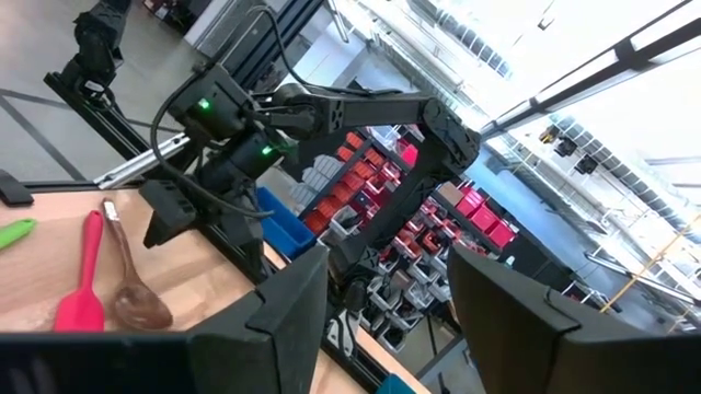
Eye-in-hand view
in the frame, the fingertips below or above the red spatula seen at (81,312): above
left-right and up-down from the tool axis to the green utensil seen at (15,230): left 0.34 metres, down 0.09 metres
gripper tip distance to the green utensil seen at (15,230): 0.41 metres
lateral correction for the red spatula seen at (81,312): left
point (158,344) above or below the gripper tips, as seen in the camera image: below
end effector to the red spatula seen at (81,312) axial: 0.17 metres
